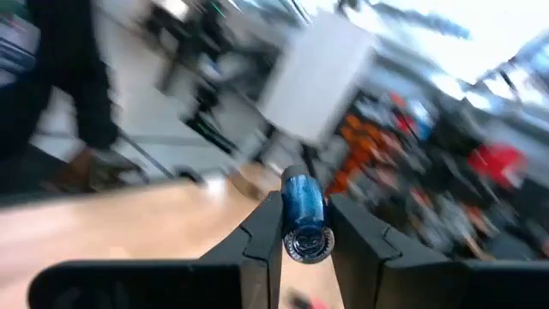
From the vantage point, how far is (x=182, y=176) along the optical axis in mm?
548

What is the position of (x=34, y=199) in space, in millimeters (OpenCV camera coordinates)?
(-279, 50, 317)

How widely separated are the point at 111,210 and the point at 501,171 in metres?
2.426

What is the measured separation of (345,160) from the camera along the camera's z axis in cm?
265.4

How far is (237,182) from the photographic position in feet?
2.053

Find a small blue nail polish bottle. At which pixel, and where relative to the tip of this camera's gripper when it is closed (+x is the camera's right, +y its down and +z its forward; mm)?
(304, 206), offset (-1, -2, -18)

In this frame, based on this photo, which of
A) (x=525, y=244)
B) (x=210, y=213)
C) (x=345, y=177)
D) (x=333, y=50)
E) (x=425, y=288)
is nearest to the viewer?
(x=425, y=288)

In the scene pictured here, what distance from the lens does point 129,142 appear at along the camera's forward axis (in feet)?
8.129

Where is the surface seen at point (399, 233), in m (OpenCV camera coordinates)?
(0.032, 0.020, 0.070)

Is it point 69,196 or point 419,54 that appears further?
point 419,54

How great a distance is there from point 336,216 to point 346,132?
108.30 inches

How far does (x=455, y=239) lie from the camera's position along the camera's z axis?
1.996 m

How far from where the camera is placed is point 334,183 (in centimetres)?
265.6

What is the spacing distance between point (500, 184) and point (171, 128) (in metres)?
3.239

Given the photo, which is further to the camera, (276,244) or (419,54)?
(419,54)

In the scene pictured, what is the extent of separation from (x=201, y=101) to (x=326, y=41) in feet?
1.464

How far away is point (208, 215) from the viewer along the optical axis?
18.51 inches

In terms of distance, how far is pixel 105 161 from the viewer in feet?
1.179
